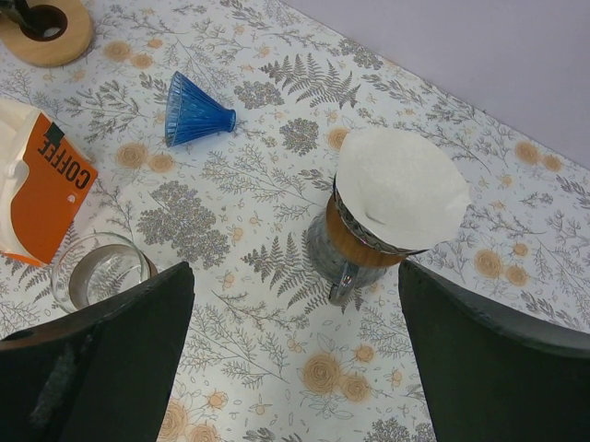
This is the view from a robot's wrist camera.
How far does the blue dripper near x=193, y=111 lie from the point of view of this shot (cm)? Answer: approx. 44.0 cm
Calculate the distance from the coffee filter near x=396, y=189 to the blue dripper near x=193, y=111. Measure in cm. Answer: approx. 27.6 cm
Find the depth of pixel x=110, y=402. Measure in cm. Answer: approx. 8.4 cm
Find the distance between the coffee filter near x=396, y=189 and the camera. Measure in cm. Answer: approx. 29.8 cm
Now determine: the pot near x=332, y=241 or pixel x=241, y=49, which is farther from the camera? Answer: pixel x=241, y=49
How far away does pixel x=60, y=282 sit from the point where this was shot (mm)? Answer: approx. 391 mm
